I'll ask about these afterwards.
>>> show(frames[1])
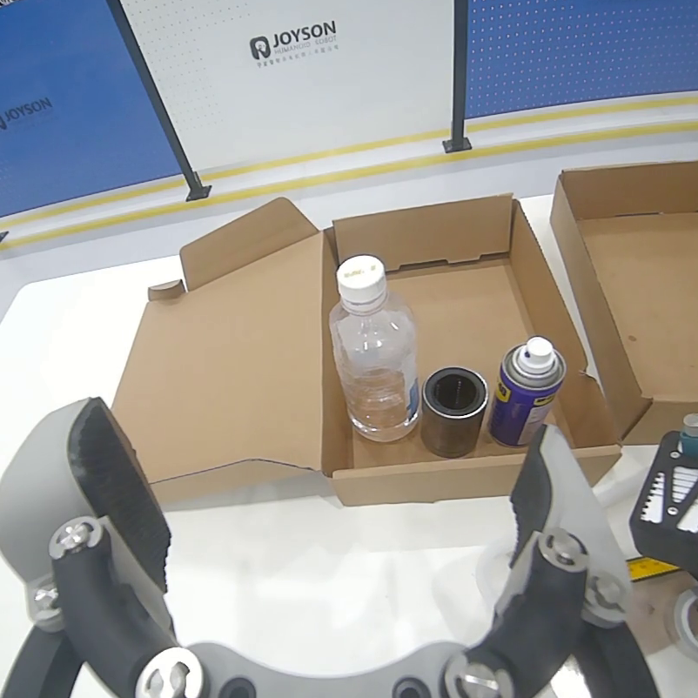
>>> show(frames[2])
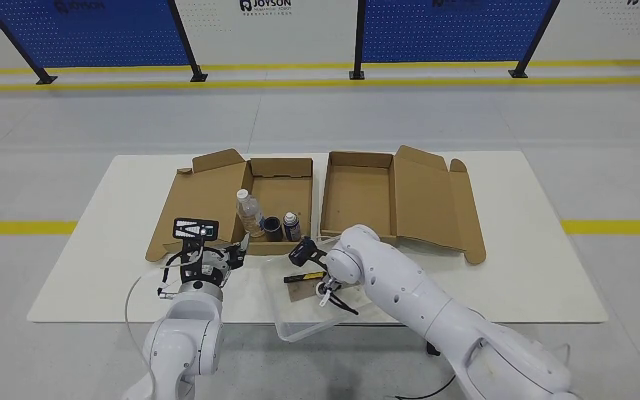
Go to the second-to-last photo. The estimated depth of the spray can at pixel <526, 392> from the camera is 29.5 cm.
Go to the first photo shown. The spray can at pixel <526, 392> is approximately 4.3 cm in width.
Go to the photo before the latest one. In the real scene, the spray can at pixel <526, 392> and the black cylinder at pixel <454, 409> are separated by 5.2 cm, point to point.
